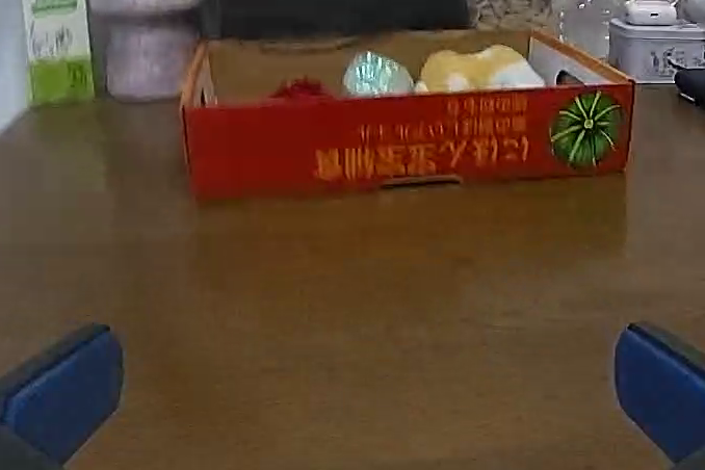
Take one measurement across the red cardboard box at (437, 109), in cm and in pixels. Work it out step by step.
Actual size ≈ 32.3 cm
Edge pixels: (182, 121), (632, 100)
Size in the image = sqrt((632 - 182)^2 + (121 - 100)^2) = 450 px
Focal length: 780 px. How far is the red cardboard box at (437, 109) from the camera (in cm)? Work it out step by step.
Distance = focal length * actual size / size in the image = 780 * 32.3 / 450 = 56.0 cm
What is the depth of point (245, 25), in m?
0.81
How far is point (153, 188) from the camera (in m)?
0.57
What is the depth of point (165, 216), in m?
0.52
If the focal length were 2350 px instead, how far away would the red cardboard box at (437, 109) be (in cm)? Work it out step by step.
Distance = focal length * actual size / size in the image = 2350 * 32.3 / 450 = 168.7 cm
